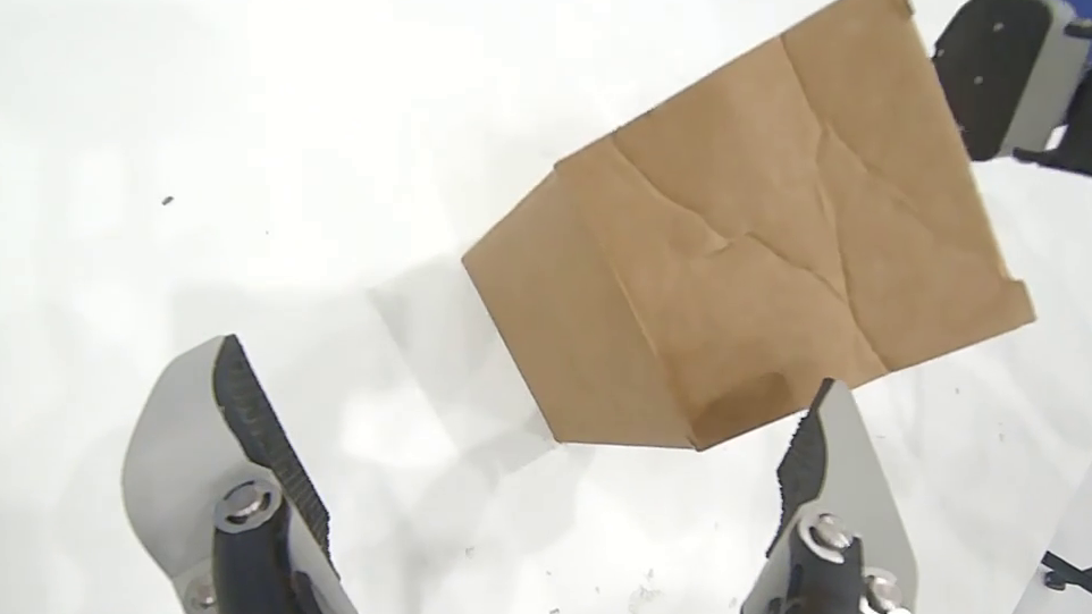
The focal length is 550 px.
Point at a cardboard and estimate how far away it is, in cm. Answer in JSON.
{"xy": [790, 225], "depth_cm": 12.4}
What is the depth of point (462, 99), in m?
0.212
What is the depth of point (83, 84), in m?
0.159
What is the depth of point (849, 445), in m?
0.098
